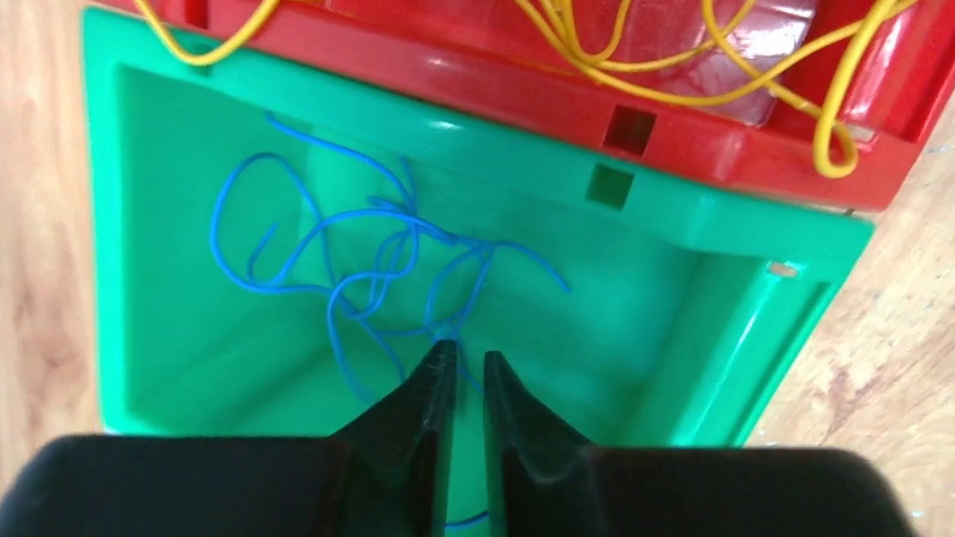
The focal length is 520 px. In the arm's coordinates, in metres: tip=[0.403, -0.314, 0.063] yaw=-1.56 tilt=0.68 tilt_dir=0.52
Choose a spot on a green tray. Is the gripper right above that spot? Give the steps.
Green tray: pixel (703, 269)
Spot straight below the gripper: (512, 314)
Gap right in the picture ≈ 0.060 m
Gap up in the picture ≈ 0.024 m
Picture right, in the arm's axes = (cos(yaw), sin(yaw)) = (cos(-1.56), sin(-1.56)) = (0.011, -1.000)
Picture up, in the arm's axes = (-sin(yaw), cos(yaw)) = (1.000, 0.011)
Move = gap right * picture right + gap up * picture up = 0.060 * (0.011, -1.000) + 0.024 * (1.000, 0.011) = (0.025, -0.060) m
Target = tip + move = (0.403, -0.314) + (0.025, -0.060) = (0.428, -0.374) m
Distance to move = sqrt(0.025^2 + (-0.060)^2) = 0.065 m
Lined up (within 0.02 m)? 0.065 >= 0.02, so no
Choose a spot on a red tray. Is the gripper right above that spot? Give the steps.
Red tray: pixel (459, 53)
Spot straight below the gripper: (512, 314)
Gap right in the picture ≈ 0.013 m, ignoring height (the point only appears left of the landing spot because of the viewpoint)
Gap up in the picture ≈ 0.075 m
Picture right, in the arm's axes = (cos(yaw), sin(yaw)) = (cos(-1.56), sin(-1.56)) = (0.011, -1.000)
Picture up, in the arm's axes = (-sin(yaw), cos(yaw)) = (1.000, 0.011)
Move = gap right * picture right + gap up * picture up = 0.013 * (0.011, -1.000) + 0.075 * (1.000, 0.011) = (0.075, -0.012) m
Target = tip + move = (0.403, -0.314) + (0.075, -0.012) = (0.478, -0.326) m
Distance to move = sqrt(0.075^2 + (-0.012)^2) = 0.076 m
Lined up (within 0.02 m)? 0.076 >= 0.02, so no
